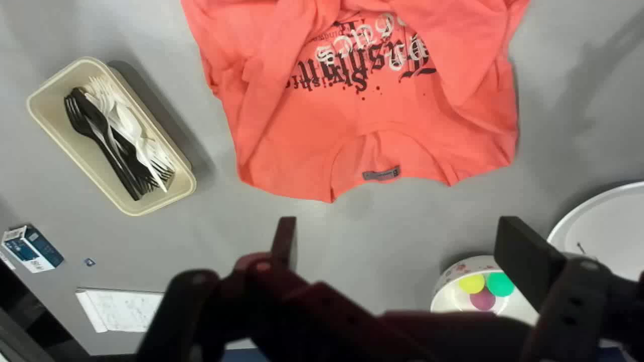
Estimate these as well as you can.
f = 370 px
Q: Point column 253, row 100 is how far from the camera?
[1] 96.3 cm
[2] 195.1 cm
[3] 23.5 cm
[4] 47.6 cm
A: 4
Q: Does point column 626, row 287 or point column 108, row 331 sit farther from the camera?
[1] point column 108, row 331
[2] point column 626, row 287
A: 1
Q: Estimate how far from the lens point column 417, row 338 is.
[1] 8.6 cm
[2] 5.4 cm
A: 1
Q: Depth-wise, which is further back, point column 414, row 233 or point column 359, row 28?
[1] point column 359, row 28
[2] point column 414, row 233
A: 2
